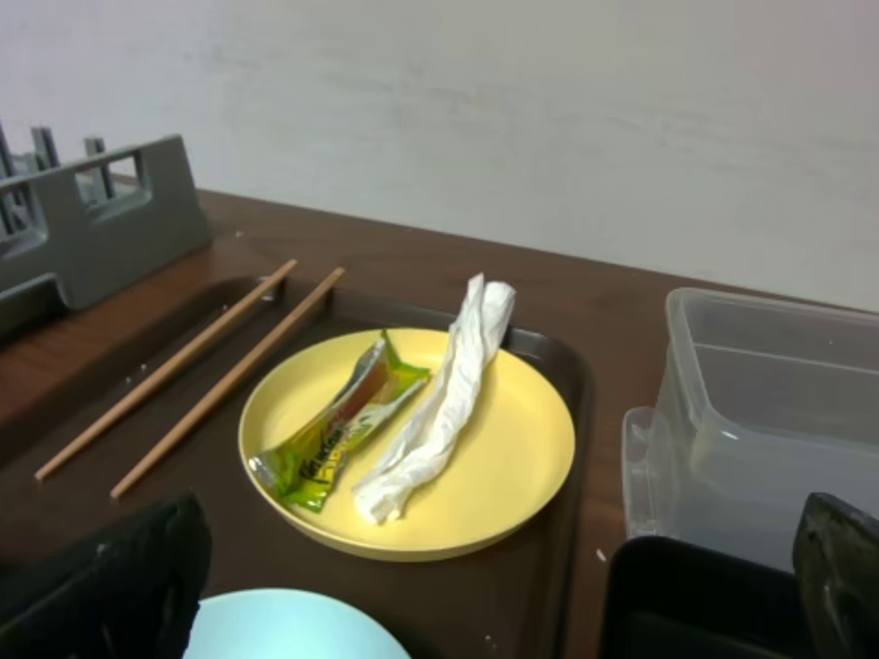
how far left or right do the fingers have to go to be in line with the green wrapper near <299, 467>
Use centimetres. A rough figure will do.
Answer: Left 10 centimetres
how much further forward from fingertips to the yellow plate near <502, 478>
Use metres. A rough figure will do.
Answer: About 0.19 metres
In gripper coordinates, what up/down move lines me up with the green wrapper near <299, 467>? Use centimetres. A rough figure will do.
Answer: Down 12 centimetres
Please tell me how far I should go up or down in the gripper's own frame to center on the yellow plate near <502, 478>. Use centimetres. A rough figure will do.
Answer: Down 14 centimetres
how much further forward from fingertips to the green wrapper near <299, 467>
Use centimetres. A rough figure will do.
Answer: About 17 centimetres
